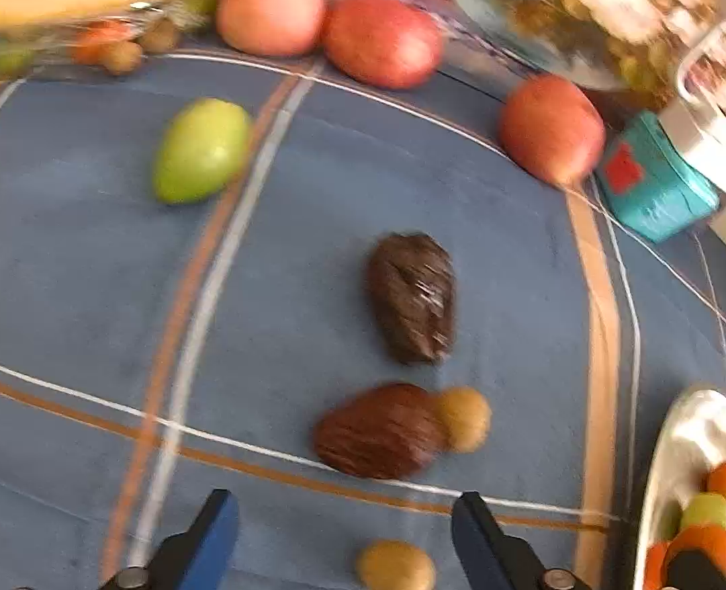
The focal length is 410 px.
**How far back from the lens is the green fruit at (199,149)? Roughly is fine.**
roughly 0.16 m

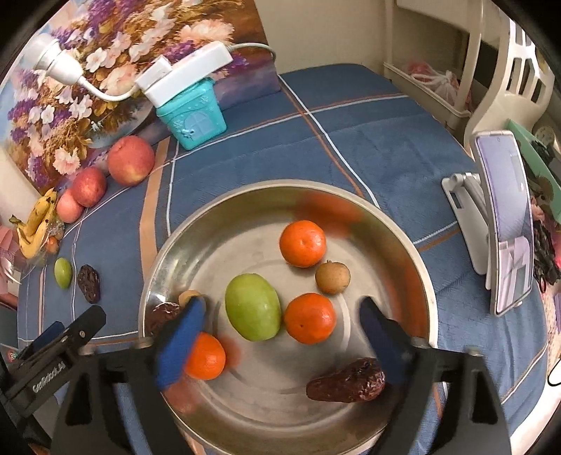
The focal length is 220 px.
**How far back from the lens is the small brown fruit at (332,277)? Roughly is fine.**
roughly 0.15 m

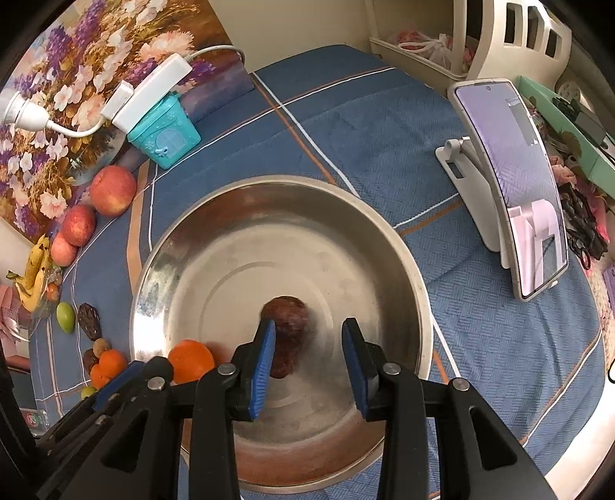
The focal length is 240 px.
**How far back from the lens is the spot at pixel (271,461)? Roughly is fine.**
roughly 0.12 m

